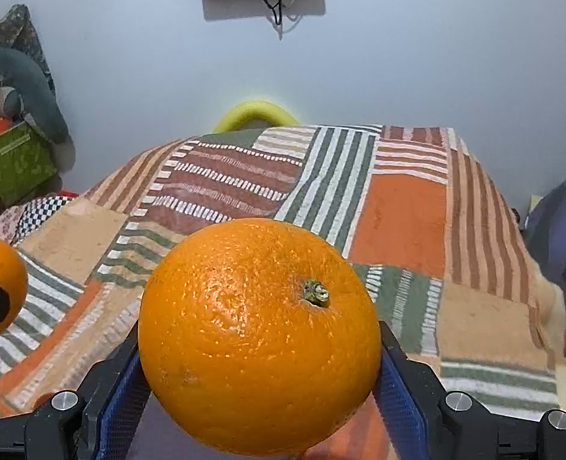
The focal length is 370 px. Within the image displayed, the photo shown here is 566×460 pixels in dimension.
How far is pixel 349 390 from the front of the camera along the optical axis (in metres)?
0.086

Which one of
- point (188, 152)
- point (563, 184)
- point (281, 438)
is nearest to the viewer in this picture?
point (281, 438)

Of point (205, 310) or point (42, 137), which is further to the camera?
point (42, 137)

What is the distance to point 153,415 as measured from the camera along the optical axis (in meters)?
0.264

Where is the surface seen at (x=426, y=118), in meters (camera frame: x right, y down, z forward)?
(0.501, -0.386, 1.178)

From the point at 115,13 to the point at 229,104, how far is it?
585 millimetres

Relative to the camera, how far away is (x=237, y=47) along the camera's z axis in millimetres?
1153

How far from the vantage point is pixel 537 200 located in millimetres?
1208

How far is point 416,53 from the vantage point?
3.494 ft

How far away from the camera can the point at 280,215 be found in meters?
0.468

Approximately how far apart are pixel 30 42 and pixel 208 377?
171.0 centimetres

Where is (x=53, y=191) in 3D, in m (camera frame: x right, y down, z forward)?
(-1.092, -0.191, 1.530)

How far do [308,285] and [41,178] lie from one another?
169.4 cm

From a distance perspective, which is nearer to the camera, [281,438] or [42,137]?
[281,438]

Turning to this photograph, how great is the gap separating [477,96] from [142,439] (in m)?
1.313

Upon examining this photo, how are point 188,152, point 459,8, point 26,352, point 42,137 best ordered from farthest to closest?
point 42,137
point 459,8
point 188,152
point 26,352

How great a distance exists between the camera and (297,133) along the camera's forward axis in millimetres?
608

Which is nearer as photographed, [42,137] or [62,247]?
[62,247]

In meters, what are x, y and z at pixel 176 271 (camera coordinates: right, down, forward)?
(-0.028, 0.011, 0.094)

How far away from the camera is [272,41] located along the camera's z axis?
3.693 feet

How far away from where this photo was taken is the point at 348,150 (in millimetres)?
570

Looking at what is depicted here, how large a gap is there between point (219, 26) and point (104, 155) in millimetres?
751

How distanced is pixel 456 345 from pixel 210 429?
12.09 inches
